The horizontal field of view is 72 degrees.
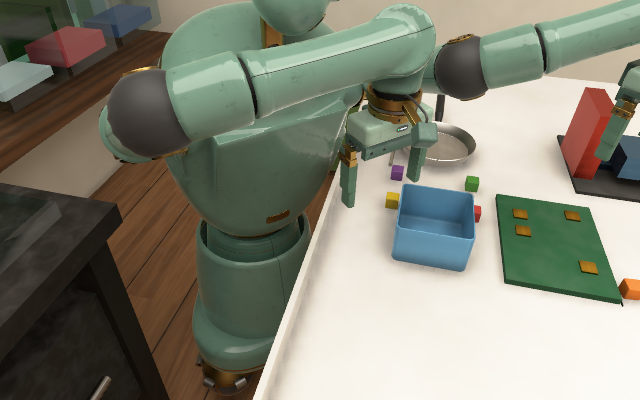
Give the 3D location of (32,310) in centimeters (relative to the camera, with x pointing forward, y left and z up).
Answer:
(72.5, 46.9, -18.0)

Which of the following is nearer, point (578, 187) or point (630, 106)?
point (630, 106)

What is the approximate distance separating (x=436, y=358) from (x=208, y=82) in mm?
492

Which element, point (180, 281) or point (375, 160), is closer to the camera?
point (375, 160)

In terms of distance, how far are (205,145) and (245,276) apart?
1.464ft

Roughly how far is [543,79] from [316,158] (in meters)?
0.897

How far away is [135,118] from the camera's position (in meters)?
0.423

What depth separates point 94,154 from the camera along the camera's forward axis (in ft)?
7.045

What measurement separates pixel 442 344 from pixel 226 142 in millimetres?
478

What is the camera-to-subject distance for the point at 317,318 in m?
0.696

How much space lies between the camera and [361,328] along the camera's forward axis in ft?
2.241

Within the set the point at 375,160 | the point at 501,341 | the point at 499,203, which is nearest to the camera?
the point at 501,341

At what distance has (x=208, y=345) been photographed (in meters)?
1.252

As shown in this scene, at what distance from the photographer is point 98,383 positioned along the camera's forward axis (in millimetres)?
977

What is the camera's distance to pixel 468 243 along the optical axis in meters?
0.728

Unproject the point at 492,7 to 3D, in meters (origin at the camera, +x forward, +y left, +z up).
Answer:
(1.825, -0.708, 0.791)

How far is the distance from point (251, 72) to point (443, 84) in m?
0.338

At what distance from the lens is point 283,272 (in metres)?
1.160

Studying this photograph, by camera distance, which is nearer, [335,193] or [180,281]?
[335,193]

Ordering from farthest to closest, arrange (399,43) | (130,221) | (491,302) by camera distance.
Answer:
(130,221) > (491,302) > (399,43)

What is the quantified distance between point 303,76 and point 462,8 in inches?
65.62

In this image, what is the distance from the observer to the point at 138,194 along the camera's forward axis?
7.153 feet

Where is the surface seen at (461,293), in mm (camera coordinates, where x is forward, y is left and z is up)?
(739, -235, -155)
